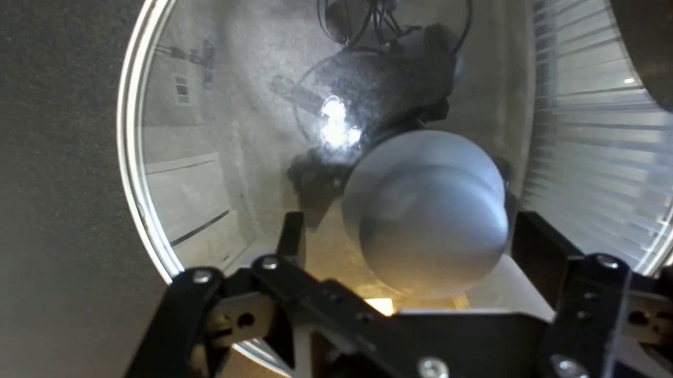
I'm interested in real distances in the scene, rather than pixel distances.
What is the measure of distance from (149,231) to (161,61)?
8.5cm

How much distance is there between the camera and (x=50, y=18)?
168mm

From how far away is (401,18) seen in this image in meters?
0.163

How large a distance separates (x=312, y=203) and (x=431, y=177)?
73mm

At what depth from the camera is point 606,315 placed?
87 mm

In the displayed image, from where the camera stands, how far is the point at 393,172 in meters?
0.149

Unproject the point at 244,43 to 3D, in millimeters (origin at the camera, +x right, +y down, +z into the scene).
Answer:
(-42, -65, 170)

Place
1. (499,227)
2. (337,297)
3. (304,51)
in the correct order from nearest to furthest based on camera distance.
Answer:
(337,297)
(499,227)
(304,51)

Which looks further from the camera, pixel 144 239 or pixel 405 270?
pixel 144 239

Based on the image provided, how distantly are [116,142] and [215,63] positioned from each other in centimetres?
6.4

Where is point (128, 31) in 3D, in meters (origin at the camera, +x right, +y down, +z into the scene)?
(-0.092, -0.069, 0.168)

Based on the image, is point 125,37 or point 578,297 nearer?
point 578,297

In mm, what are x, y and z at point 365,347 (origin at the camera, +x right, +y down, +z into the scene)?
(5, 31, 76)

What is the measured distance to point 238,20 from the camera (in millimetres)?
167

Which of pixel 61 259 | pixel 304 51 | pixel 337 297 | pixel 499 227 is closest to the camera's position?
pixel 337 297

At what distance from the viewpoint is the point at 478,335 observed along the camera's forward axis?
0.291ft

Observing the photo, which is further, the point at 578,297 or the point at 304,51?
the point at 304,51

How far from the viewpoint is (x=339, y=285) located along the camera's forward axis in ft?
0.320

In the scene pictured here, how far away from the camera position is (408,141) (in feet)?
0.514

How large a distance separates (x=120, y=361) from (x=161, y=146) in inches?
5.97

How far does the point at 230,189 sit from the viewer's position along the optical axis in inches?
7.75
